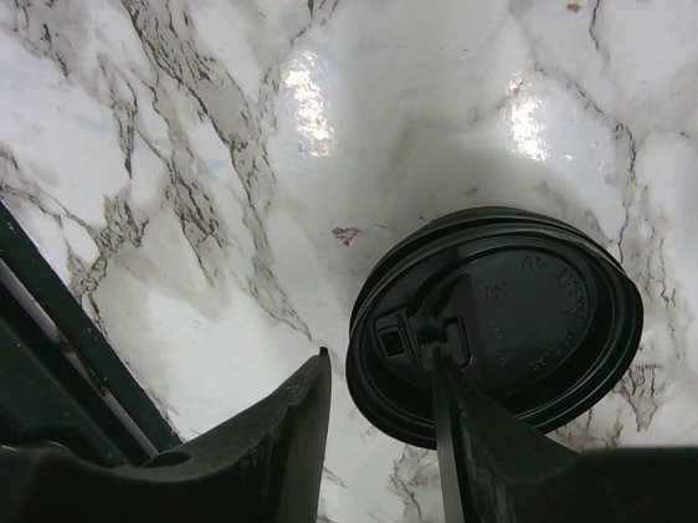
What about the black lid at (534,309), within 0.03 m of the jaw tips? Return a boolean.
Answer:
False
